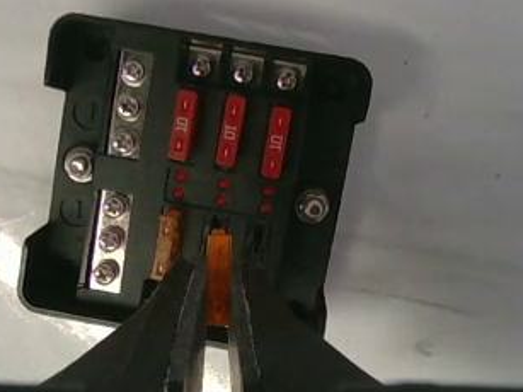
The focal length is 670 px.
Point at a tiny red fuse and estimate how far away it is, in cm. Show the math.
Location: (283, 115)
Opposite edges: (270, 178), (282, 106)
Apparent size = √((282 − 270)² + (178 − 106)²) = 73 px
Actual size ≈ 2.0 cm
Distance = focal length × actual size ÷ apparent size = 670 × 2.0 ÷ 73 = 18.4 cm
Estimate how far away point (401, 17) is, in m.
0.207
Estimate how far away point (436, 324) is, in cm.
22.0
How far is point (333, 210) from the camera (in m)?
0.198
